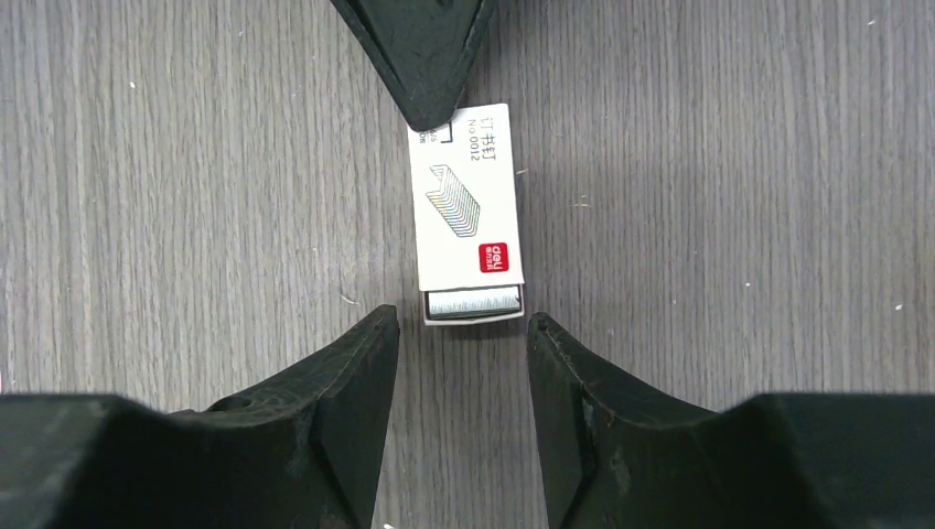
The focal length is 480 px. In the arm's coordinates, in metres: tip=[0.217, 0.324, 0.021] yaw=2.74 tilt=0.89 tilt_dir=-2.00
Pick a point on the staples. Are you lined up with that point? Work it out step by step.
Staples: at (475, 302)
Going straight down, the gripper lands at: (460, 320)
Error right in the picture ~ 0.005 m
Error up in the picture ~ 0.005 m
Picture right, in the arm's axes = (cos(yaw), sin(yaw)) = (cos(2.74), sin(2.74)) = (-0.920, 0.391)
Picture up, in the arm's axes = (-sin(yaw), cos(yaw)) = (-0.391, -0.920)
Move = error right * picture right + error up * picture up = 0.005 * (-0.920, 0.391) + 0.005 * (-0.391, -0.920) = (-0.007, -0.003) m
Target = tip + move = (0.217, 0.324) + (-0.007, -0.003) = (0.210, 0.321) m
Length of the move = sqrt((-0.007)**2 + (-0.003)**2) = 0.008 m
Lined up (within 0.02 m)? 0.008 < 0.02, so yes
